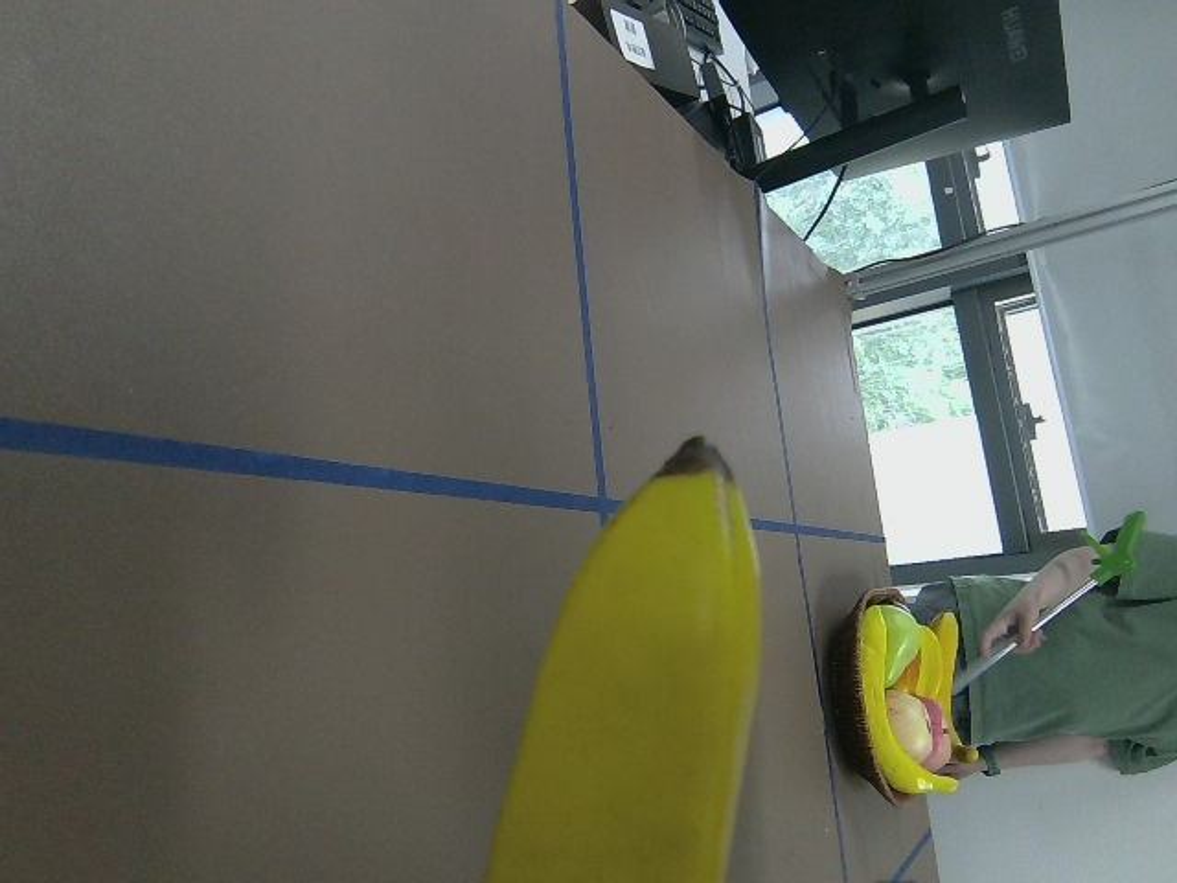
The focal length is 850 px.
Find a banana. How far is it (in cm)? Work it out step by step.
Position in the image: (622, 790)
Edges: (547, 652), (755, 688)
Apparent size = √((755 − 547)² + (688 − 652)²) = 211 px
Actual size ≈ 3.3 cm
Distance from the camera = focal length × actual size / apparent size = 850 × 3.3 / 211 = 13.3 cm
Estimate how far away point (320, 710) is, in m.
0.35
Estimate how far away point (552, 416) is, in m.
0.54
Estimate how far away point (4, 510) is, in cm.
26.1
